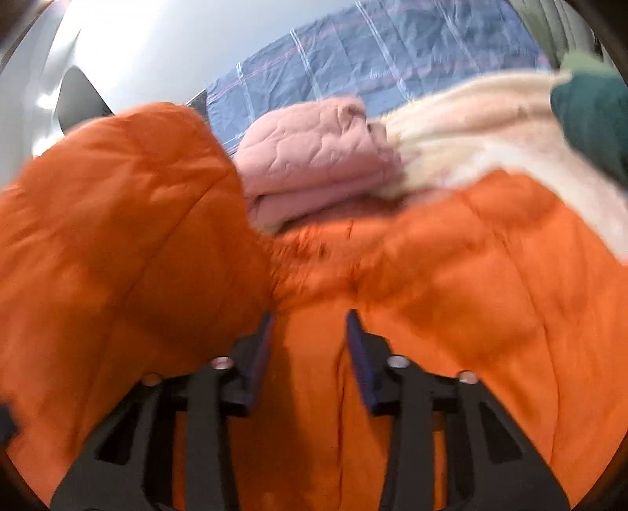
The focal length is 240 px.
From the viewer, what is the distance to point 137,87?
105.0cm

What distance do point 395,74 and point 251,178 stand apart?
29.77 inches

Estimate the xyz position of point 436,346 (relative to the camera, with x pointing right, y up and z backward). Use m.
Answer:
(0.062, -0.044, -0.102)

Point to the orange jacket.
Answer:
(451, 275)

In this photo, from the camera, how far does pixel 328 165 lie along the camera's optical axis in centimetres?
23.5

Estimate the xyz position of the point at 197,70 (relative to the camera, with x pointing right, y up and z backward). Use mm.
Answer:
(-636, 1035, -939)

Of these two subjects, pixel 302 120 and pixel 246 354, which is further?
pixel 302 120

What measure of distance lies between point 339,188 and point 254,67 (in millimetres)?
1008

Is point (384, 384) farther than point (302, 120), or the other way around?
point (302, 120)

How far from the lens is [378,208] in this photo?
251 millimetres

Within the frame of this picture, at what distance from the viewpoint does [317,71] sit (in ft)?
2.458

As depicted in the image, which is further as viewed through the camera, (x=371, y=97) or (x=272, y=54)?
(x=272, y=54)

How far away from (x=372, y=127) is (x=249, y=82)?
0.921 meters

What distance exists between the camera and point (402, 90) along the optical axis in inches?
24.61

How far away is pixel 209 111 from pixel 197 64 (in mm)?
357

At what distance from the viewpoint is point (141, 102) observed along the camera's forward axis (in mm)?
1149

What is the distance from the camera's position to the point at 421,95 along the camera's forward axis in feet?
1.964

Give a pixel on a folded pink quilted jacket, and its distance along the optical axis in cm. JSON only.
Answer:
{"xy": [314, 157], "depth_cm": 24.0}

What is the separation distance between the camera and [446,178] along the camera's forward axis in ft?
0.732
